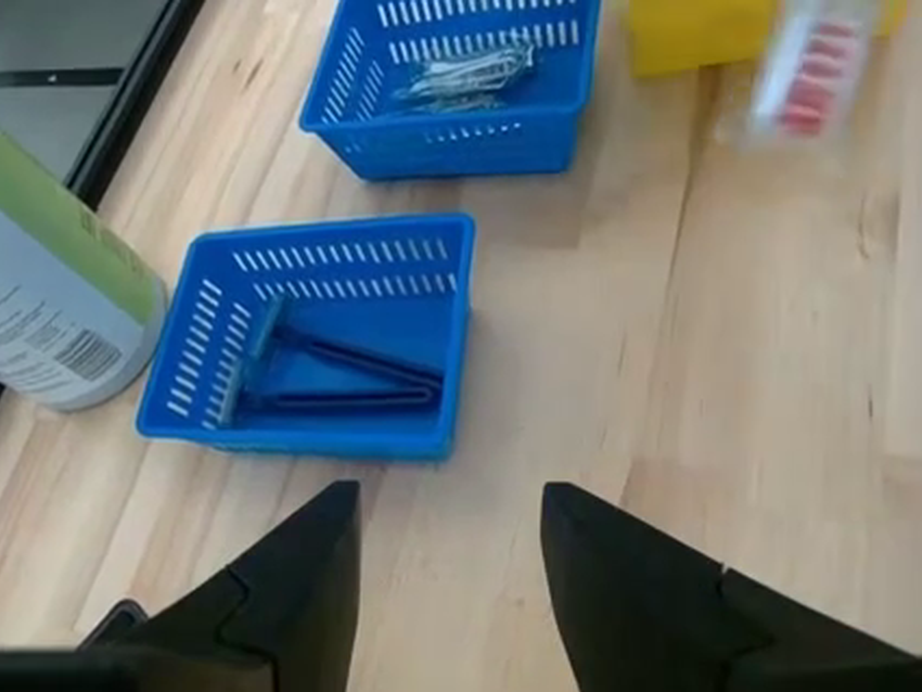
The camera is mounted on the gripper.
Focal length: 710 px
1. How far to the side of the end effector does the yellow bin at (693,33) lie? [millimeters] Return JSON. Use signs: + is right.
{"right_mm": 139}
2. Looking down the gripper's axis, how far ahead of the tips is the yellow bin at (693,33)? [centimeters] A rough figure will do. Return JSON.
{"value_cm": 29}
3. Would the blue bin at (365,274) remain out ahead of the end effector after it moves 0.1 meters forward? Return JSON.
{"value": true}
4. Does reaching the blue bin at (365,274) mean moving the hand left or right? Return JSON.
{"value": "left"}
